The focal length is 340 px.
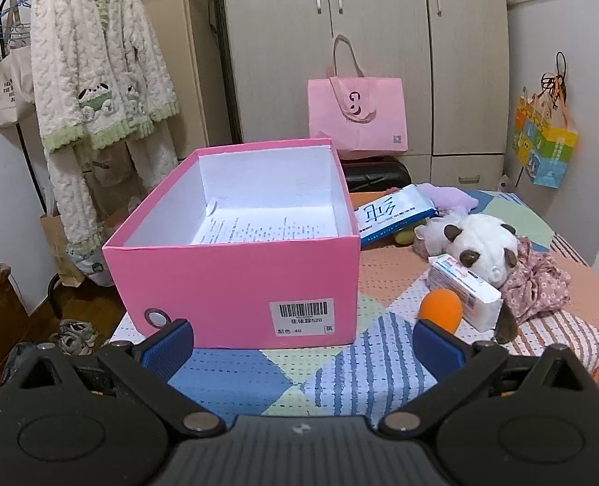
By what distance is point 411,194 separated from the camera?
1.341 ft

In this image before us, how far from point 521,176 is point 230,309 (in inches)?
49.24

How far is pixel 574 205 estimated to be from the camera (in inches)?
29.86

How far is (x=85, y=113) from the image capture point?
2.535 ft

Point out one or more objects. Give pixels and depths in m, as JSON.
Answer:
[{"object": "pink box", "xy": [231, 281], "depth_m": 0.244}]

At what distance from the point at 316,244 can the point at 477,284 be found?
0.515ft

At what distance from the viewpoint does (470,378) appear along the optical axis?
0.069m

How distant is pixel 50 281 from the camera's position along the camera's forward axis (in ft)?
4.156

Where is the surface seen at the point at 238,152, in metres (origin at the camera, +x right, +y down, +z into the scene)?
(-0.087, -0.129, 0.473)

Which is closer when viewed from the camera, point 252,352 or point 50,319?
point 252,352

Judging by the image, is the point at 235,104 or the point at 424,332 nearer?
the point at 424,332

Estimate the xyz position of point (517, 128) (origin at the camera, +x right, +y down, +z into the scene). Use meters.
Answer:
(0.719, -0.376, 0.919)

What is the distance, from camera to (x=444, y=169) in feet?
3.974

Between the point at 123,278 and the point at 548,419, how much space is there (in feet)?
0.912

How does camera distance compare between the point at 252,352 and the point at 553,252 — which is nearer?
the point at 252,352

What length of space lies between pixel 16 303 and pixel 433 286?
1.097 metres

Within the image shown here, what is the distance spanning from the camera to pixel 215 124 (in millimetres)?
1298

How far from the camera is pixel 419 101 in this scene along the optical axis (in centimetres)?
108.2
